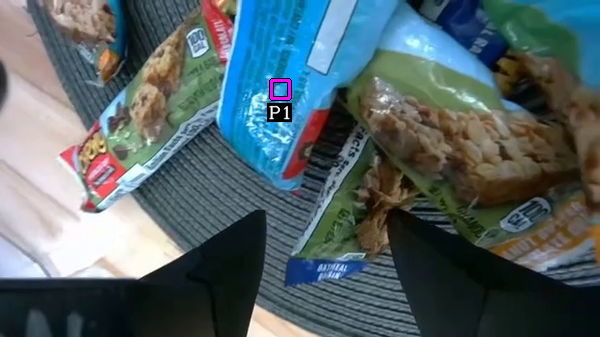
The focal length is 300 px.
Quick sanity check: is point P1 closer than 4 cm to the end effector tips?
No.
